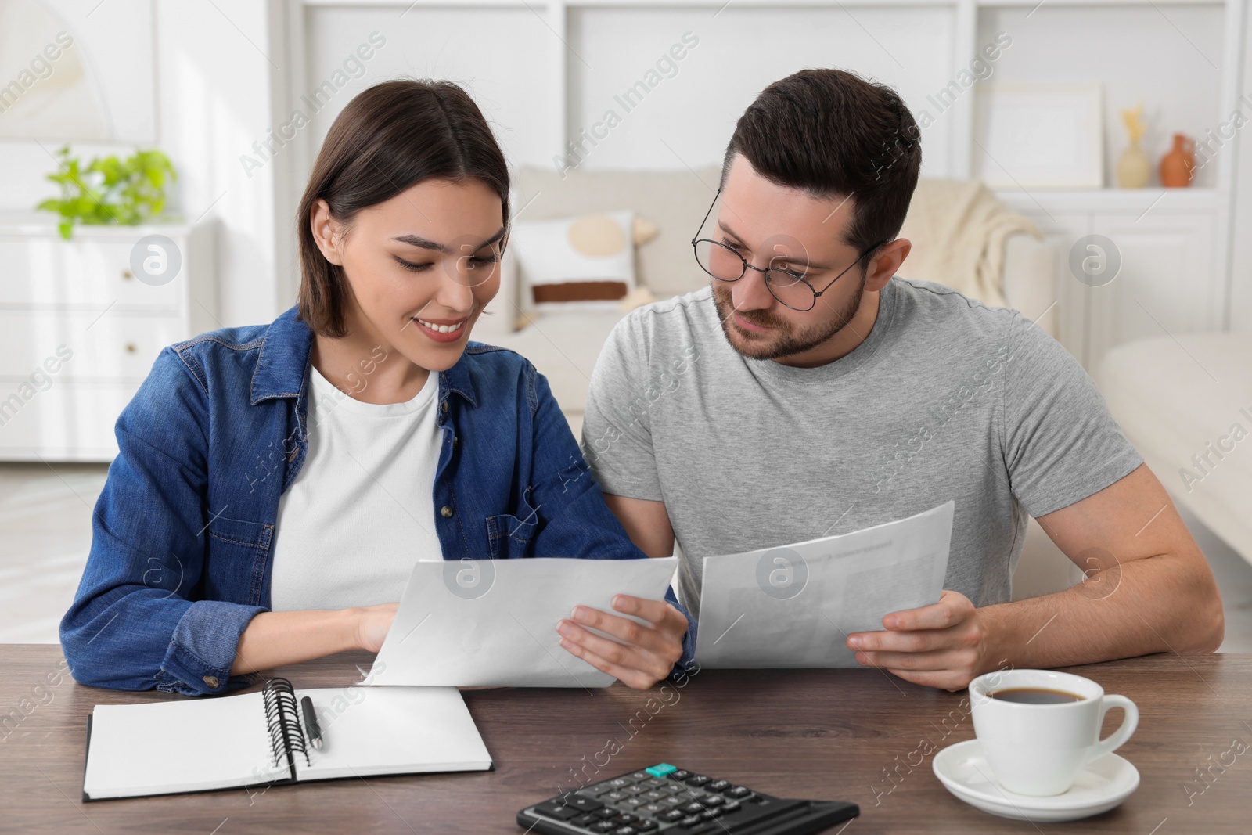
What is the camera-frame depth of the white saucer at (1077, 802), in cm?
80.8
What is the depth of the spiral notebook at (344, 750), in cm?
87.9
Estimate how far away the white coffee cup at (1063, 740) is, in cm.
79.7
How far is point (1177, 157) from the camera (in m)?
4.613
